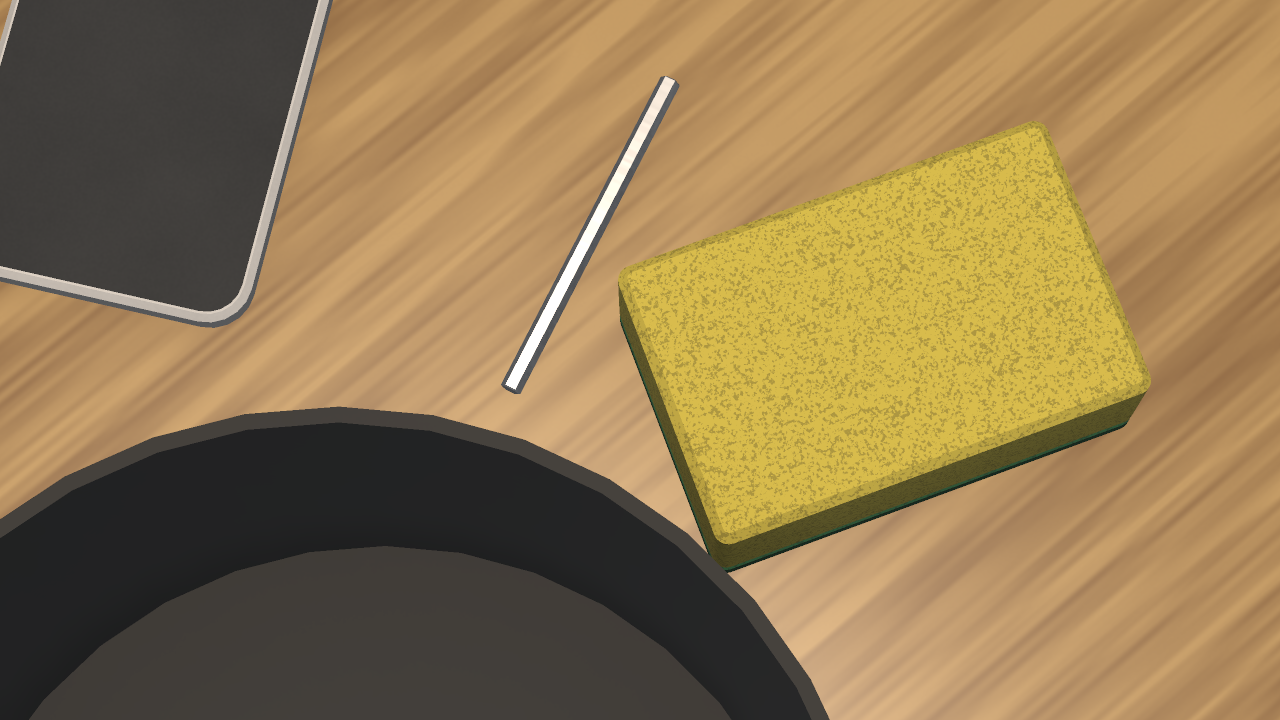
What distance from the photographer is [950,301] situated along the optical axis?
0.717 meters

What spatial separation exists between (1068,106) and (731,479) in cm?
12.6

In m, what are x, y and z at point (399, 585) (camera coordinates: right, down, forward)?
(-0.052, 0.048, 0.739)

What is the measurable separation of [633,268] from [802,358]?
0.040 metres

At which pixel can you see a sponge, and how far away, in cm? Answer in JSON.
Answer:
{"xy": [881, 345], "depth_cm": 71.5}

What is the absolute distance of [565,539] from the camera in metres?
0.688

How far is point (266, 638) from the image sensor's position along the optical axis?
2.415 ft

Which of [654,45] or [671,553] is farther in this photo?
[654,45]

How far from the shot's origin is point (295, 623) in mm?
737

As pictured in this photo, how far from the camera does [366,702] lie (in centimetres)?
73.3

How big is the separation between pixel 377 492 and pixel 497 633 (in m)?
0.061

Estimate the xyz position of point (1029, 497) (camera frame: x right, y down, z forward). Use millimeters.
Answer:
(84, 30, 746)

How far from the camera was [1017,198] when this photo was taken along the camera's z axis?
72.3 cm

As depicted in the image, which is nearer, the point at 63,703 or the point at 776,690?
the point at 776,690

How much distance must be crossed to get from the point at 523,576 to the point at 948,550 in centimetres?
9.2

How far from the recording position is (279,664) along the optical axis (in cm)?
73.5

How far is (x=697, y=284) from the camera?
71.9 cm
